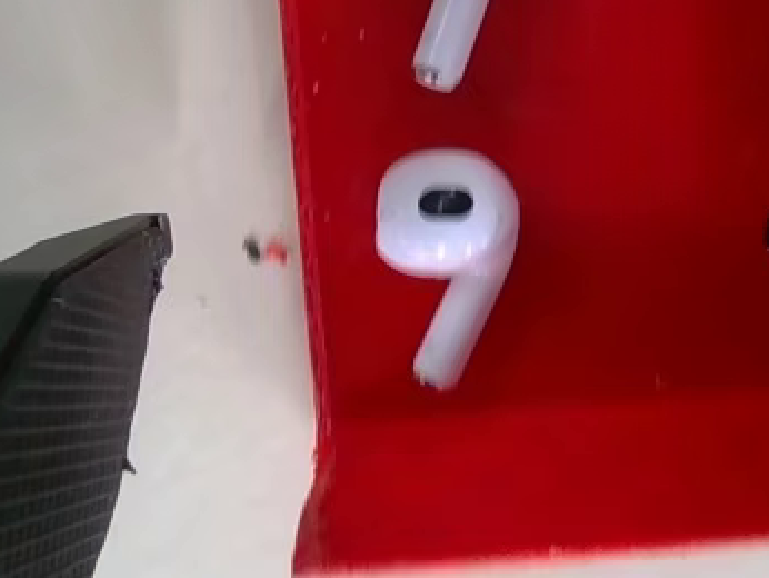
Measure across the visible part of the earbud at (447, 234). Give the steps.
Actual size ≈ 3.3 cm
Endpoints: (447, 150), (447, 387)
Size in pixels = 387 − 150 = 237 px
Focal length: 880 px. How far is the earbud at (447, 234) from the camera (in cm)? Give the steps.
Depth = focal length × actual size ÷ size in pixels = 880 × 3.3 ÷ 237 = 12.3 cm
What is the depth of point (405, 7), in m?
0.12
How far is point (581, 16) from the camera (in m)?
0.12
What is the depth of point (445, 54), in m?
0.12
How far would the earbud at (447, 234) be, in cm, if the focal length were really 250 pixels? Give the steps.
Depth = focal length × actual size ÷ size in pixels = 250 × 3.3 ÷ 237 = 3.5 cm
